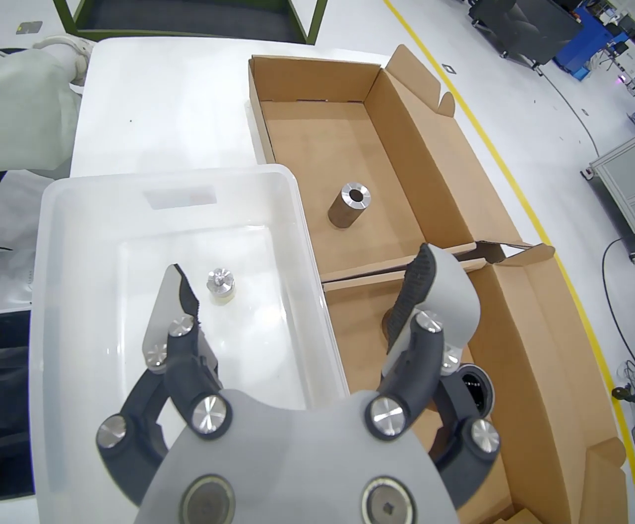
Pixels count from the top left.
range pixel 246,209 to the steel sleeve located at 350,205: 4.7 inches.
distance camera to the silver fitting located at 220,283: 8.5 inches.
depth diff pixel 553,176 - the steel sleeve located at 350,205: 57.2 inches.
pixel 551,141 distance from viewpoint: 77.2 inches.
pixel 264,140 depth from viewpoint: 11.7 inches.
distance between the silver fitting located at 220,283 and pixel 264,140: 7.4 inches.
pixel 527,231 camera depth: 54.0 inches.
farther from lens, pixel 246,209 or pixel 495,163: Pixel 495,163.
